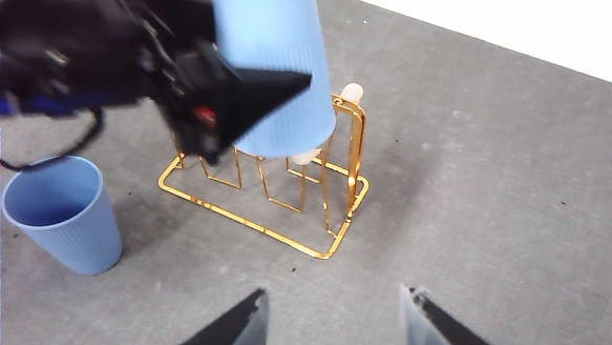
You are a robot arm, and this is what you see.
my fingertips and the rack at (x=356, y=151): how far apart? Answer in a sentence.

The gap between the jaw tips and the rack at (x=356, y=151) is about 32.8 cm.

Describe the move, relative to the hand, that would put the fingertips at the held cup at (x=267, y=53). Answer in a sentence.

The displacement from the fingertips to the held cup at (x=267, y=53) in the end-effector frame is 4.7 cm to the left, 5.6 cm up and 19.4 cm forward.

